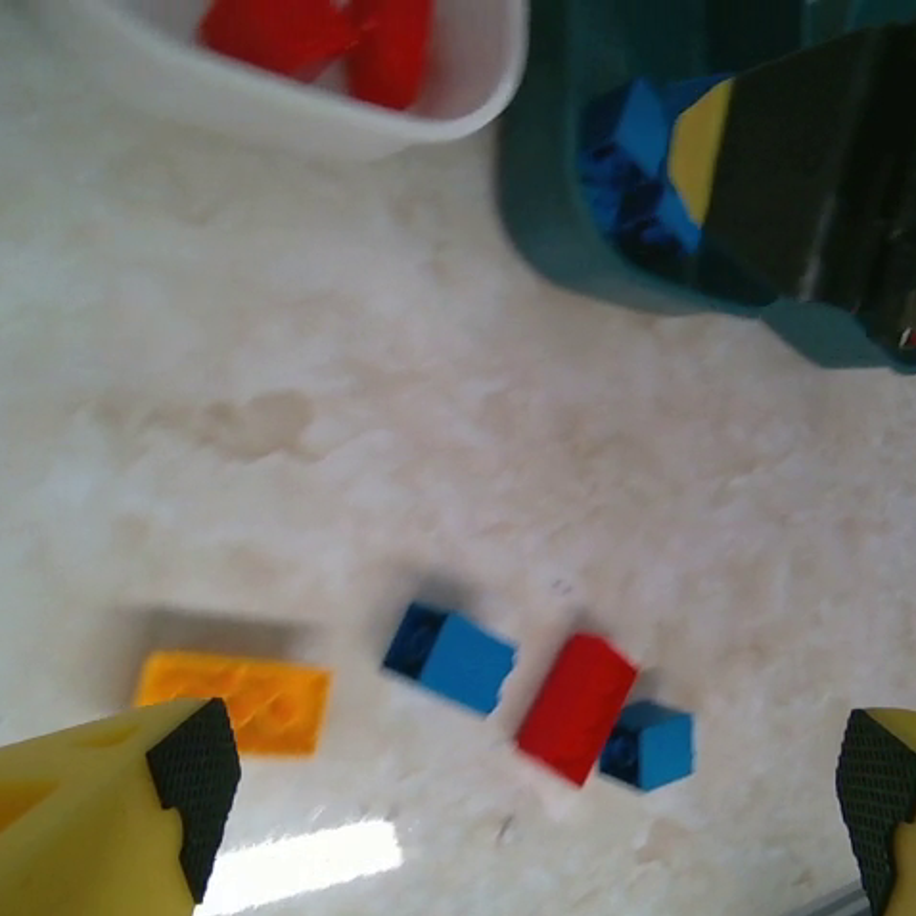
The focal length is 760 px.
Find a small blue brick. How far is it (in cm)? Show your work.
Location: (439, 650)
Endpoints: (399, 629), (502, 680)
Apparent size = sqrt((502 - 399)^2 + (680 - 629)^2) = 115 px
Actual size ≈ 4.8 cm
Depth = focal length * actual size / apparent size = 760 * 4.8 / 115 = 31.7 cm
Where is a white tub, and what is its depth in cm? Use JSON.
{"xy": [137, 46], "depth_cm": 20.0}
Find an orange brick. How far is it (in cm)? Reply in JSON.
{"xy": [273, 698], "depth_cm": 26.2}
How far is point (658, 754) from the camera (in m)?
0.366
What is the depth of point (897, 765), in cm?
8.1
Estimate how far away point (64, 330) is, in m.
0.242
